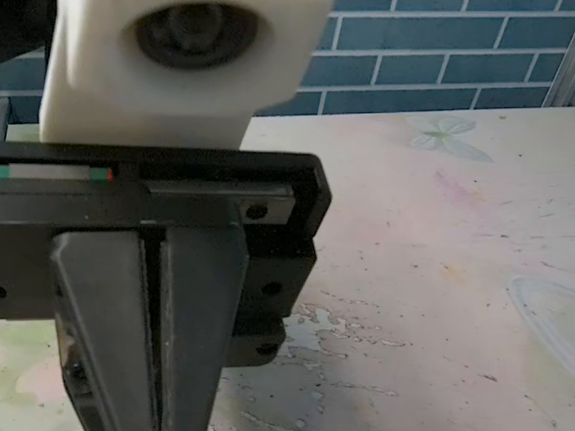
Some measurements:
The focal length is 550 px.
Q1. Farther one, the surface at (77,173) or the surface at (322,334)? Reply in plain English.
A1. It would be the surface at (322,334).

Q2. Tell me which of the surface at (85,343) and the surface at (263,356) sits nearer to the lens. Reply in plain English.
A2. The surface at (85,343) is nearer.

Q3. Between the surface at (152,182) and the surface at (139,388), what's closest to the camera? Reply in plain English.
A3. The closer one is the surface at (139,388).

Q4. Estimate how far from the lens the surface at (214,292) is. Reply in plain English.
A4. Depth: 0.128 metres.

